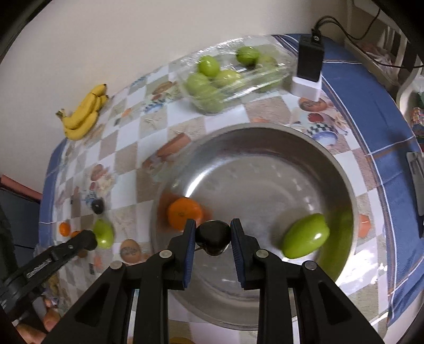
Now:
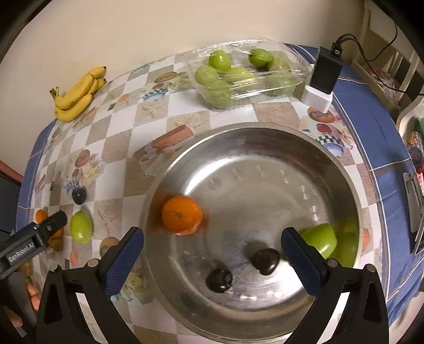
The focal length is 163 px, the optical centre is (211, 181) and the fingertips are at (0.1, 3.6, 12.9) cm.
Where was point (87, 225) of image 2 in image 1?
[108, 231]
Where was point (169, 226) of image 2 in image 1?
[174, 225]
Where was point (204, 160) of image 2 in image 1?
[201, 164]
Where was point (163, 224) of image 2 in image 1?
[169, 224]
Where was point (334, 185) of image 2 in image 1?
[325, 175]
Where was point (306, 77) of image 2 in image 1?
[291, 68]
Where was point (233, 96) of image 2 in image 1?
[223, 100]
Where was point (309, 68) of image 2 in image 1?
[294, 59]
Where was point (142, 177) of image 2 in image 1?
[151, 184]
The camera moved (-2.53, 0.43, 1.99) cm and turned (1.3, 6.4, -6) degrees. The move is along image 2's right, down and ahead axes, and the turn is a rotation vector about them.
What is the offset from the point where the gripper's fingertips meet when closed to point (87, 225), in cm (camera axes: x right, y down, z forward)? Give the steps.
Match in image 1: (108, 231)
Lens distortion: too large to triangulate
Depth by eye ≈ 17.6 cm
Right of the camera ≈ -17.7 cm
Down from the camera ≈ 6.2 cm
From the fingertips = (right, down, depth) - fingertips = (-17.7, 6.2, 17.6) - (0.1, 3.6, 12.9) = (-17.8, 2.6, 4.7) cm
Would the fingertips close on that exact spot? no
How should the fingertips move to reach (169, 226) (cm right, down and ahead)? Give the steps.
Match in image 1: (174, 225)
Lens distortion: small
With the camera's turn undone = (174, 225) rotated by (-1.3, -6.4, 6) degrees = (149, 225)
Shift in x = 149 - 169 = -20 px
Pixels from centre = 149 - 211 = -62 px
Depth = (focal length × move right - pixels from centre × move ahead) / shift = (163 × (-2.53) - (-62) × 1.99) / (-20) = (-412.39 - (-123.38)) / (-20) = -289.01 / (-20) = 14.5 cm
Right of the camera ≈ -3.9 cm
Down from the camera ≈ 4.1 cm
From the fingertips = (right, down, depth) - fingertips = (-3.9, 4.1, 14.5) - (0.1, 3.6, 12.9) = (-4.0, 0.5, 1.6) cm
Would the fingertips close on that exact spot? maybe
